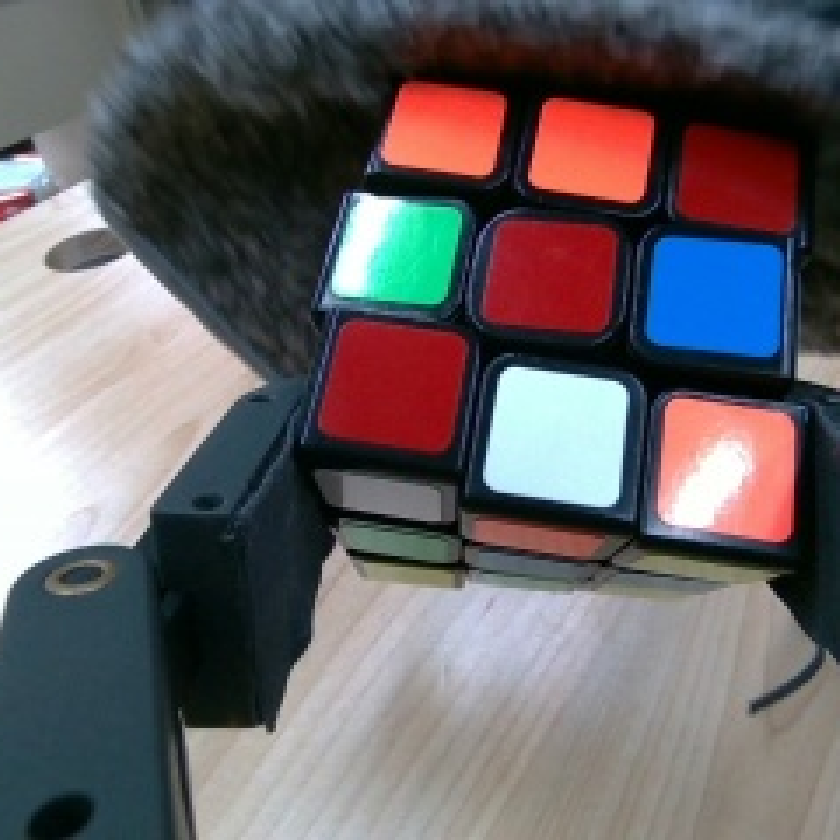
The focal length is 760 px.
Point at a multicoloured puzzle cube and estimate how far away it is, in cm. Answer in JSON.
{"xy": [554, 435], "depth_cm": 8.5}
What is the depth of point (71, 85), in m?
1.606
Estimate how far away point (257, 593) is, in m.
0.078
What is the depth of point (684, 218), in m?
0.093
